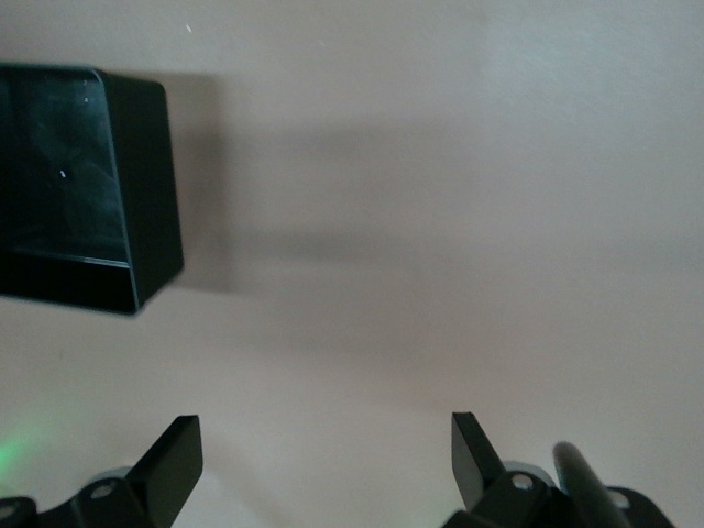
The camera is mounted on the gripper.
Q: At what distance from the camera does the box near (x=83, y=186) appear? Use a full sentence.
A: The distance between the lens and the box near (x=83, y=186) is 48.8 cm.
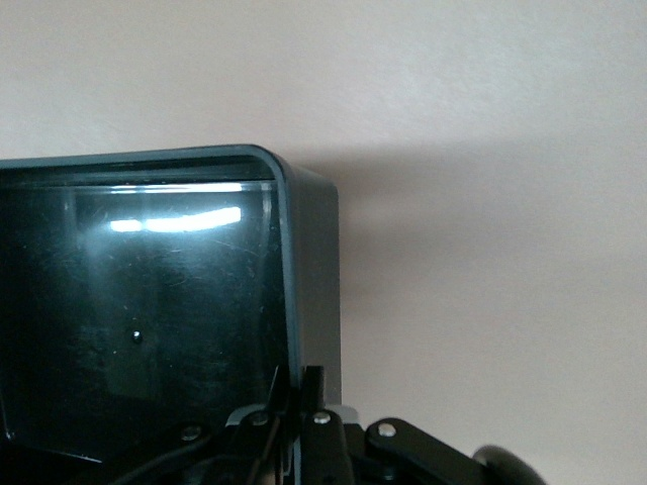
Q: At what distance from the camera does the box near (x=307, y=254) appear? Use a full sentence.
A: The distance between the lens and the box near (x=307, y=254) is 16.1 cm.
